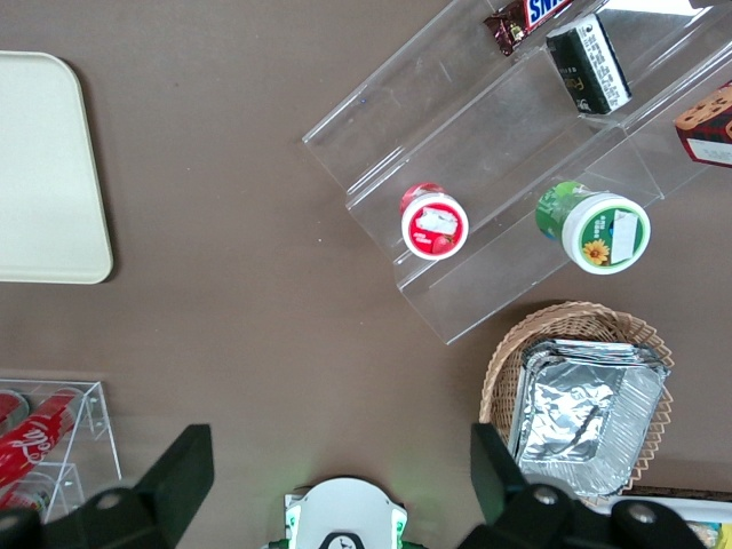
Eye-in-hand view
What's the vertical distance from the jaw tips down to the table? The tips are 15.7 in up.
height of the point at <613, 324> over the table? Its height is 1.7 in.
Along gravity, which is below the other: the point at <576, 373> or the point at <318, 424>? It's the point at <318, 424>.
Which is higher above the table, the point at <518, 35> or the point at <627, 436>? The point at <627, 436> is higher.
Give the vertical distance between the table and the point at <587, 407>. It's 2.4 in up.
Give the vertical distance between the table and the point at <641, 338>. It's 2.0 in up.
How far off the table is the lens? The camera is at 20.7 in.
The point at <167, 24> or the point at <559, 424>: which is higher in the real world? It's the point at <559, 424>.
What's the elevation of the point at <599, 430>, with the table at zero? It's 2.4 in up.
